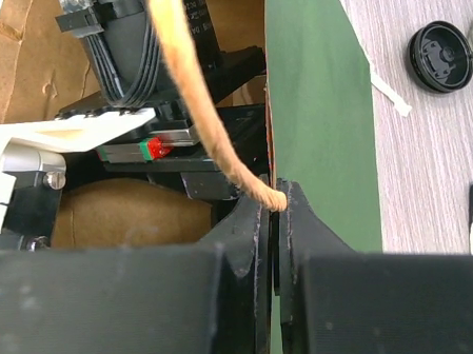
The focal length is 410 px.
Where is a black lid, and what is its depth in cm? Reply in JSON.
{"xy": [438, 51], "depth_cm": 53.0}
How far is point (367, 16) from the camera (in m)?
0.527
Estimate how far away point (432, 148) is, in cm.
50.7
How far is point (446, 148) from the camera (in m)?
0.514
